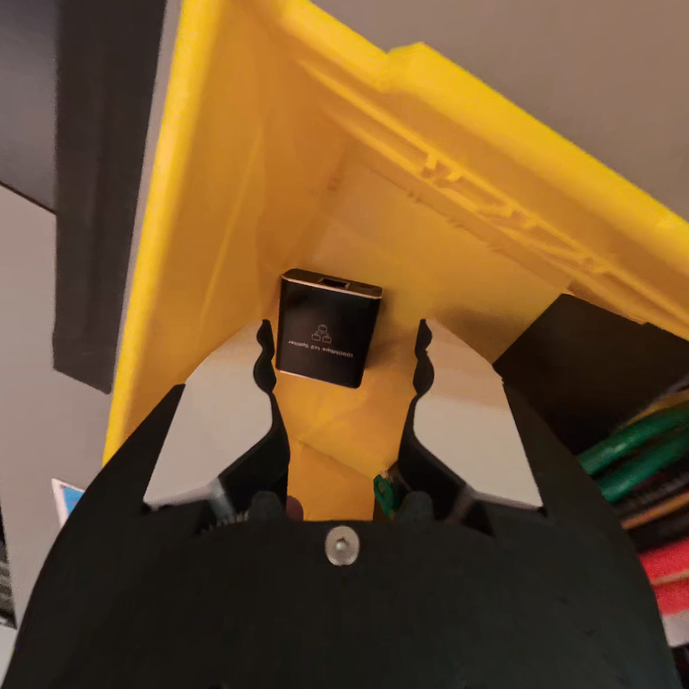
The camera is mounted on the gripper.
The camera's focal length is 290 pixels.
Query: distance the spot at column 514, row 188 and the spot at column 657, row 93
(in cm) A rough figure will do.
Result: 12 cm
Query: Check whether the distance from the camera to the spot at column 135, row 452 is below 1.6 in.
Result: No
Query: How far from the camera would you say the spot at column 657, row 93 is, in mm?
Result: 114 mm
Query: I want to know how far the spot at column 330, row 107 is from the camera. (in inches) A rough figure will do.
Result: 3 in
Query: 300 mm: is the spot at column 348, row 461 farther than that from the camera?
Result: No
